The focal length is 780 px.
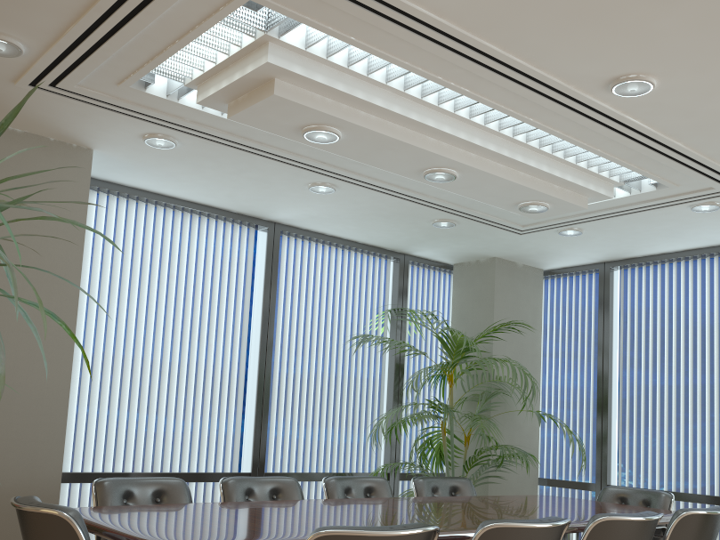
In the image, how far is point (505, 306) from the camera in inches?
321

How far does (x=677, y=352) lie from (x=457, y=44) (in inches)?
193

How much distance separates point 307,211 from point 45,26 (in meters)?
3.22

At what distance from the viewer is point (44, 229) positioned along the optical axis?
17.2 ft

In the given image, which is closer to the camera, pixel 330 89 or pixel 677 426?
pixel 330 89

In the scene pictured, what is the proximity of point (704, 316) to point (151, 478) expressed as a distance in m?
5.26

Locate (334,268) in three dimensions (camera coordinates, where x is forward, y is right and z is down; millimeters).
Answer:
(7793, -255, -13)

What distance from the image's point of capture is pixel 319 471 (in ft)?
24.0

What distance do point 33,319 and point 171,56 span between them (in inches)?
83.5

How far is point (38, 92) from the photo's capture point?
180 inches

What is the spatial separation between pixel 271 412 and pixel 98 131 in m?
3.01

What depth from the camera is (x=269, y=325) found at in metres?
7.04

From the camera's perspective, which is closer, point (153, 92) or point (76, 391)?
point (153, 92)

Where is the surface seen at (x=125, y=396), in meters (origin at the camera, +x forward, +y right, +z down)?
(6.23, -1.87, 1.01)

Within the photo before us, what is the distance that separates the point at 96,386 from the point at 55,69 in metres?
2.72

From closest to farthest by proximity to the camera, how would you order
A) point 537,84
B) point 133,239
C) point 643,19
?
point 643,19, point 537,84, point 133,239

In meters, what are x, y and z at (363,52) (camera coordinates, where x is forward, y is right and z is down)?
(4.00, 0.02, -1.07)

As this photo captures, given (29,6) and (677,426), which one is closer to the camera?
(29,6)

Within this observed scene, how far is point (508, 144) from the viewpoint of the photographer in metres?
4.94

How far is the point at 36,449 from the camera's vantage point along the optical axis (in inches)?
198

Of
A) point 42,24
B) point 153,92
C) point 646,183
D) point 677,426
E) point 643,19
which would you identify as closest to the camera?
point 643,19

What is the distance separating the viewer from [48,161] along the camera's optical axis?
17.5ft

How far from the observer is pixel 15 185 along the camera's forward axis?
516 centimetres
